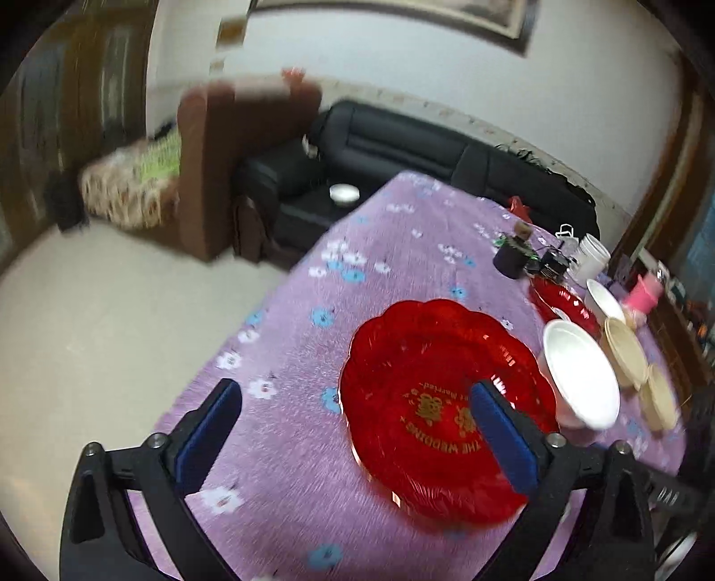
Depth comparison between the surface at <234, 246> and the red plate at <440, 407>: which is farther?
The surface at <234, 246>.
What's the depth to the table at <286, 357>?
224 millimeters.
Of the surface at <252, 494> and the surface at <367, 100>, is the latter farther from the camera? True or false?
True.
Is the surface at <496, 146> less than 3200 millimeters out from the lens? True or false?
True.
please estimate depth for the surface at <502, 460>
73 millimeters.
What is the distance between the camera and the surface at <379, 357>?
211 millimeters.
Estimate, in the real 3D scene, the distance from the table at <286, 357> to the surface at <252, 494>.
117 millimeters.
